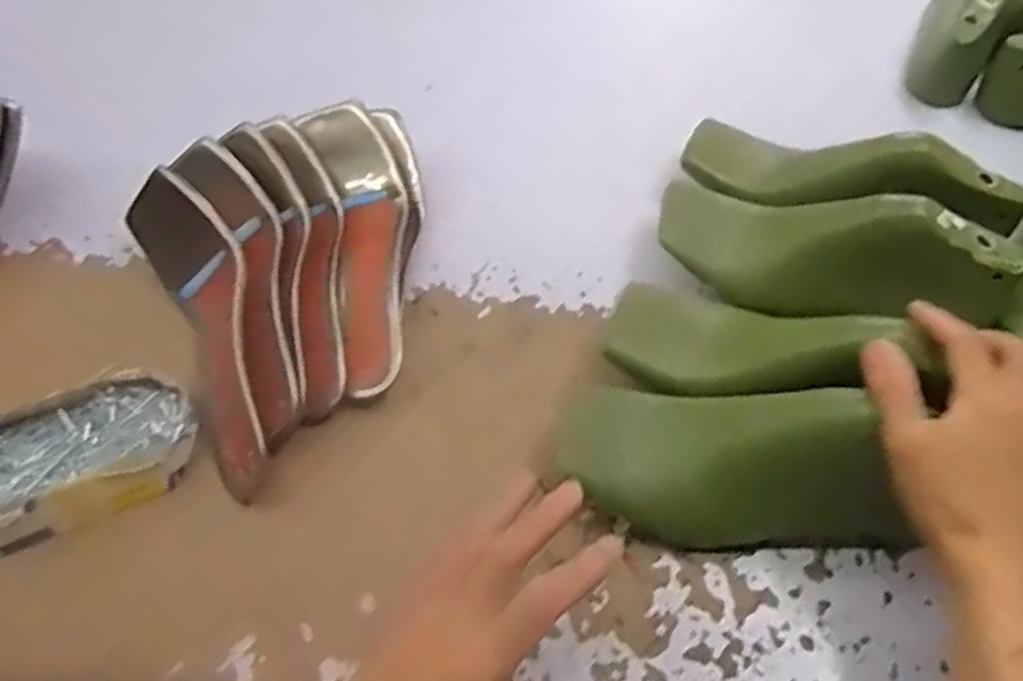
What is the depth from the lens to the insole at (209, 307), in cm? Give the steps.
Edges: (154, 170), (265, 467)
True size across the view ≈ 20.4 cm
Size in the image = √((265 − 154)² + (467 − 170)²) = 317 px
Focal length ≈ 810 px
Depth = focal length × true size / size in the image = 810 × 20.4 / 317 = 52.1 cm
